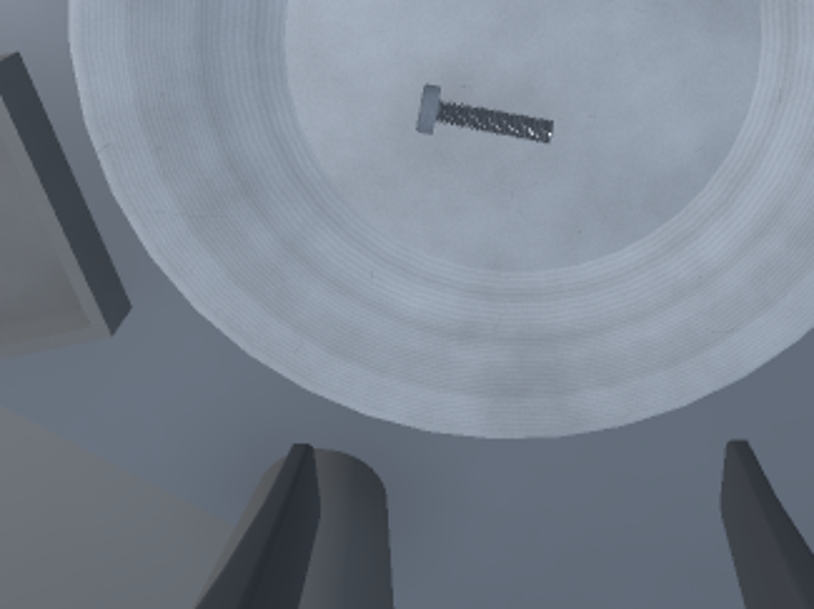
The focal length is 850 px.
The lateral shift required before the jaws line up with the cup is 52 millimeters to the left.
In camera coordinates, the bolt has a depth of 263 millimeters.
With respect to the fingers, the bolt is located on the left.
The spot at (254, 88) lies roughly 186 millimeters from the fingertips.
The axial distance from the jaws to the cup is 105 millimeters.
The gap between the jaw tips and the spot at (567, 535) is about 264 millimeters.
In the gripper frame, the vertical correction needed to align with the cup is 143 millimeters down.
